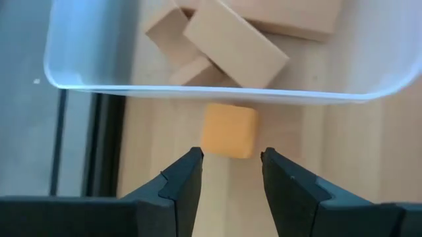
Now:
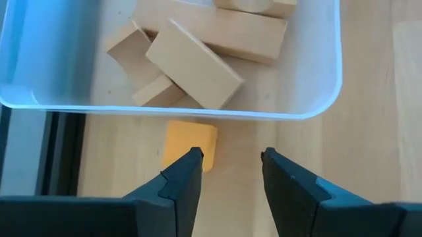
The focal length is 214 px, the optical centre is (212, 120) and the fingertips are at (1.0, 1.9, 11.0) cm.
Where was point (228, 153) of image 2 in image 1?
[270, 139]
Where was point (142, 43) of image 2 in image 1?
[180, 22]
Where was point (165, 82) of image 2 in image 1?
[203, 63]
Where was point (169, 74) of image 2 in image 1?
[207, 53]
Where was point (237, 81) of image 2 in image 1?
[283, 59]
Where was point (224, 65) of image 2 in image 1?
[269, 41]
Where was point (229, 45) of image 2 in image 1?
[273, 21]
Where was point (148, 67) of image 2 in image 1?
[186, 47]
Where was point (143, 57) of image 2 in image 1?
[181, 37]
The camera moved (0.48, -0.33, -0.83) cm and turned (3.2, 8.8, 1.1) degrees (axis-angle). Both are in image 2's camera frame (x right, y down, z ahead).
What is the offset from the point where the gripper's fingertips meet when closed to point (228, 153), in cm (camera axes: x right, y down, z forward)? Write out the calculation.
Match in image 1: (270, 139)
Lens distortion: small
Without the rotation = (270, 139) rotated by (-3.2, -8.8, -1.1) degrees = (237, 150)
Disparity in x = 237 - 228 = 9 px, too small to triangulate
Estimated depth ≈ 15.7 cm
Right of the camera = (x - centre x) · depth / focal length = (228 - 212) · 15.7 / 214 = 1.2 cm
Down from the camera = (y - centre y) · depth / focal length = (153 - 120) · 15.7 / 214 = 2.4 cm
From the fingertips = (right, down, depth) - fingertips = (1.2, 2.4, 15.7) - (1.0, 1.9, 11.0) = (0.2, 0.5, 4.7) cm
Between the fingers? no
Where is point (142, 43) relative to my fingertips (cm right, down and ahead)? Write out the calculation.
Match in image 1: (180, 22)
Lens distortion: small
Without the rotation = (180, 22) rotated by (-3.2, -8.8, -1.1) degrees = (145, 34)
Disparity in y = 34 - 43 = -9 px, too small to triangulate
Estimated depth ≈ 16.1 cm
Right of the camera = (x - centre x) · depth / focal length = (142 - 212) · 16.1 / 214 = -5.3 cm
Down from the camera = (y - centre y) · depth / focal length = (43 - 120) · 16.1 / 214 = -5.8 cm
From the fingertips = (right, down, depth) - fingertips = (-5.3, -5.8, 16.1) - (1.0, 1.9, 11.0) = (-6.3, -7.7, 5.1) cm
Between the fingers? no
